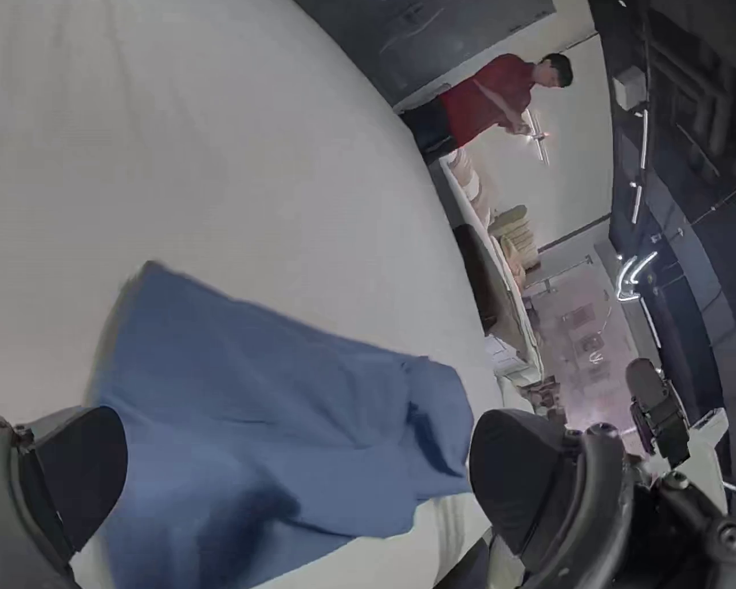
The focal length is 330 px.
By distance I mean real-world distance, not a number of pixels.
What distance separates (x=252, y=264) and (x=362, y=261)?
0.18 m

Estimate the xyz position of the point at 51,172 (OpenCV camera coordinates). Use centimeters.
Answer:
(-15.0, -5.7, 9.7)

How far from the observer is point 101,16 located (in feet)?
0.43

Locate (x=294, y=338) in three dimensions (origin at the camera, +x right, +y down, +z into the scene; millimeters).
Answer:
(-45, 28, 198)

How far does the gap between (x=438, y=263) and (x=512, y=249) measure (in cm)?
455.3

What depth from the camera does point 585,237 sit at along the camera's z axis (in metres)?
5.21

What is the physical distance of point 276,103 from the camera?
33.6 cm

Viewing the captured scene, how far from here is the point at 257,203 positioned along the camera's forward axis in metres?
0.24

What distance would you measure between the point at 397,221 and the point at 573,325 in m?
6.55

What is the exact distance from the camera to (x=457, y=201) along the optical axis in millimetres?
2214

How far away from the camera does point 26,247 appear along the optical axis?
8.2 cm

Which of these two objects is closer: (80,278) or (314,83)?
(80,278)

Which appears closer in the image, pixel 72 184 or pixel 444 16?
pixel 72 184

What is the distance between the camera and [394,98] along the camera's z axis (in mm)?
2754

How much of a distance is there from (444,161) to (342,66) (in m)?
1.97

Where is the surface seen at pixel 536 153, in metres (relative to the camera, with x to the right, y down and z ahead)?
(2.153, -1.642, 3.501)

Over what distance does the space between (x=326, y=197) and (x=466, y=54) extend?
3.06 meters

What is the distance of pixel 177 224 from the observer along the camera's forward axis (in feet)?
0.54

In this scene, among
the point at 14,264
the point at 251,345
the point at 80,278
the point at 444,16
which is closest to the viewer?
the point at 14,264

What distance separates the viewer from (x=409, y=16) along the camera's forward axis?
6.685 feet

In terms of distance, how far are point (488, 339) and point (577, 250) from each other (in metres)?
4.93

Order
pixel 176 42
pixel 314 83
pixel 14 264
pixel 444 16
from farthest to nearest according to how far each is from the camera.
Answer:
pixel 444 16 > pixel 314 83 > pixel 176 42 > pixel 14 264

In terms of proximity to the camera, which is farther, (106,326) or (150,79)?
(150,79)
